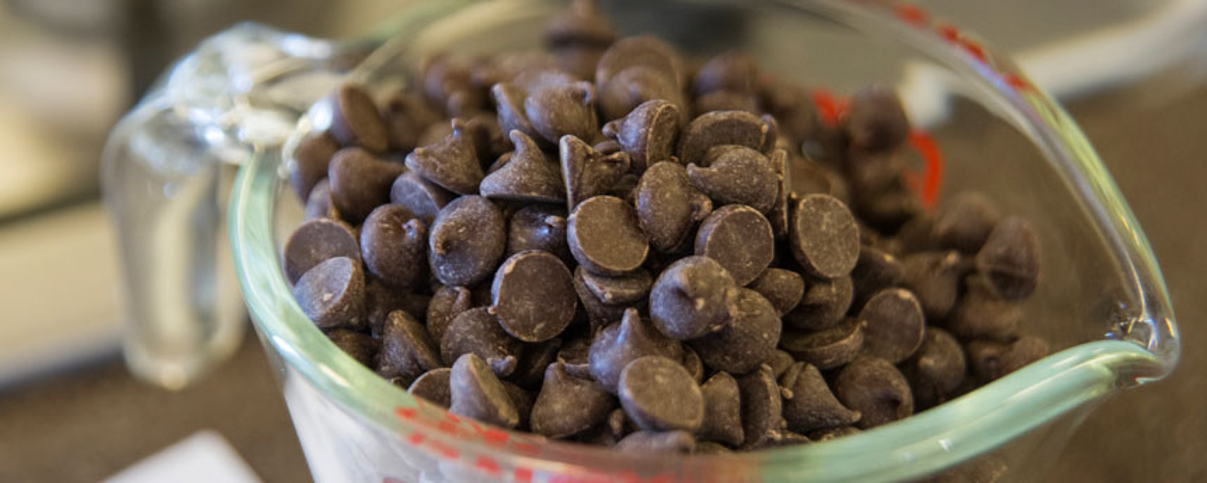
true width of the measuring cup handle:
1.9 centimeters
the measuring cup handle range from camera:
20.4 centimeters
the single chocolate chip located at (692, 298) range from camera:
14.3 centimeters
